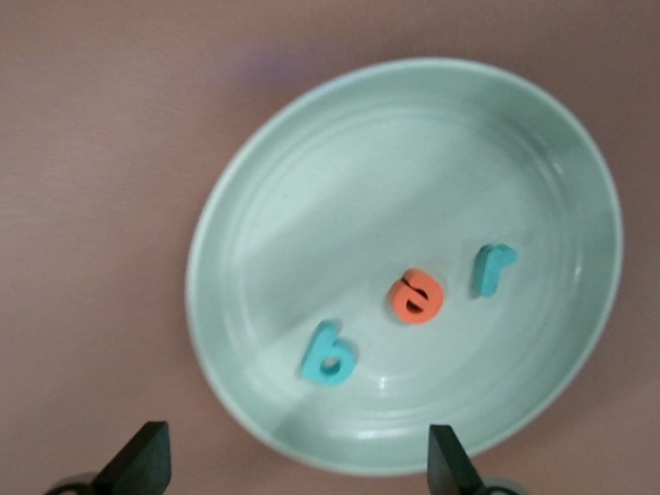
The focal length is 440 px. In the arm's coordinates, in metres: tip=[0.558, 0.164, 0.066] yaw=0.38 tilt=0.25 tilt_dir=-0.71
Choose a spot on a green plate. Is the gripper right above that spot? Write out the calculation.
Green plate: pixel (306, 169)
Spot straight below the gripper: (295, 353)
Gap right in the image ≈ 0.008 m
Gap up in the image ≈ 0.090 m
Image right, in the arm's axes = (cos(yaw), sin(yaw)) = (cos(0.38), sin(0.38)) = (0.929, 0.371)
Image up, in the arm's axes = (-sin(yaw), cos(yaw)) = (-0.371, 0.929)
Move = gap right · image right + gap up · image up = 0.008 · (0.929, 0.371) + 0.090 · (-0.371, 0.929) = (-0.026, 0.087) m
Goal = tip + move = (0.558, 0.164) + (-0.026, 0.087) = (0.532, 0.251) m
Length of the move = √((-0.026)² + 0.087²) = 0.091 m
Lined up (within 0.02 m)? 0.091 ≥ 0.02, so no
